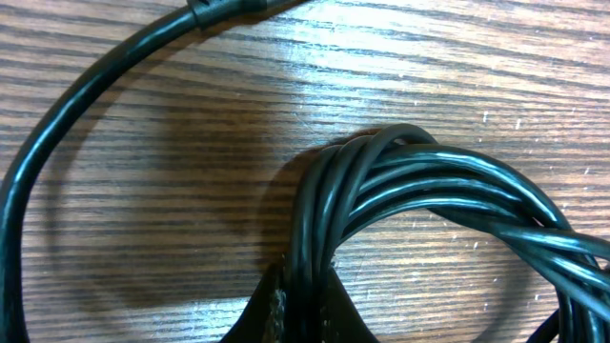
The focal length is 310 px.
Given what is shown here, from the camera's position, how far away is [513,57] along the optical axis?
0.311ft

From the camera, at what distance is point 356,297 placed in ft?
0.34

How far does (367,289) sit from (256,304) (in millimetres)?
49

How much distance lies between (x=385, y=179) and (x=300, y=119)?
2.9 cm

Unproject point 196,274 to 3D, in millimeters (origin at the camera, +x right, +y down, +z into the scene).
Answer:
(-33, 31, 93)

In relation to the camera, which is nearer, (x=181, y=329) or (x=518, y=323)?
(x=181, y=329)

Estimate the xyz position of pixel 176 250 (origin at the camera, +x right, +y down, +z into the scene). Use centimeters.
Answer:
(-3.8, 2.3, 9.0)

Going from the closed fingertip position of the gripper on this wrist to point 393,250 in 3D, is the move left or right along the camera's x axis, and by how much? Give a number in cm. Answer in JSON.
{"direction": "right", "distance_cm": 3.0}

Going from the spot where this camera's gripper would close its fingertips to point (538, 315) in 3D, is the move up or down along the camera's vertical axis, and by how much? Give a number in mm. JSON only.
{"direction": "down", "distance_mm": 23}

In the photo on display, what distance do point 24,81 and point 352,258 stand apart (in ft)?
0.33

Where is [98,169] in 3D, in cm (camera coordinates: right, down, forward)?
(-5.5, -0.1, 8.2)

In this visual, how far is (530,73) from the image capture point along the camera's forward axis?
0.10 meters

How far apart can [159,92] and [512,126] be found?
0.352 ft

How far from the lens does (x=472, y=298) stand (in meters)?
0.11

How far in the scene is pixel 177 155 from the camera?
8.4 cm

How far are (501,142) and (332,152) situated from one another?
0.06 m

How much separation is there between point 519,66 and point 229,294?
115 millimetres

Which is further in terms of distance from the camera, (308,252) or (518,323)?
(518,323)

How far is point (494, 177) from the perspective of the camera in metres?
0.09

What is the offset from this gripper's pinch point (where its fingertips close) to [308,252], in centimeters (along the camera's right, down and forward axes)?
(0.2, -1.3, -1.5)

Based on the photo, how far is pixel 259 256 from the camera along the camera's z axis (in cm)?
9.5

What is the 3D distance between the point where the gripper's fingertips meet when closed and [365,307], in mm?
27

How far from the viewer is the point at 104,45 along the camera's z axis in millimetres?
76

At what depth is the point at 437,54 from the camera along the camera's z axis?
9.0 cm
